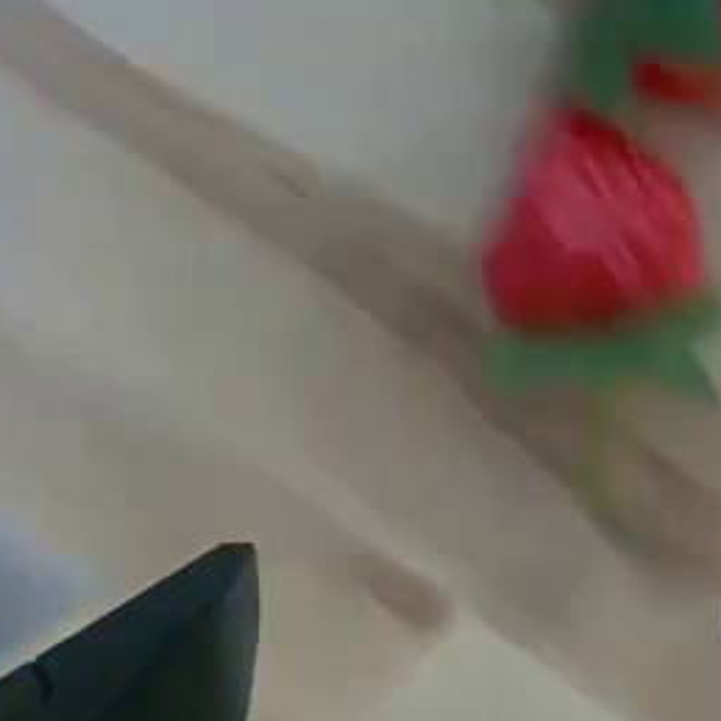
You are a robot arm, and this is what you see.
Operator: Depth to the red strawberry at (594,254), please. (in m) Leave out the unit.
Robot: 0.119
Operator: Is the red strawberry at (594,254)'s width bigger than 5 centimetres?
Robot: nope
